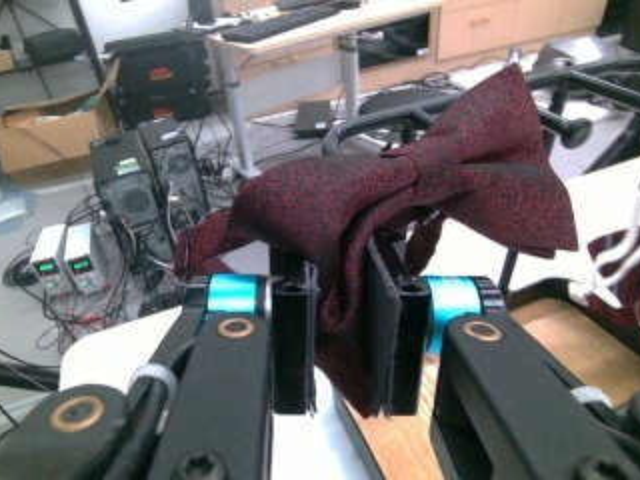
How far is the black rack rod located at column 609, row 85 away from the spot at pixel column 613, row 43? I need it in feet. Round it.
approx. 11 ft

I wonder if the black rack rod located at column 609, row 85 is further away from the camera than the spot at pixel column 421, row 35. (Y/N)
N

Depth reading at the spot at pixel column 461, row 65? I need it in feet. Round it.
approx. 9 ft

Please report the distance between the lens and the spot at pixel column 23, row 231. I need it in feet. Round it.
approx. 6 ft

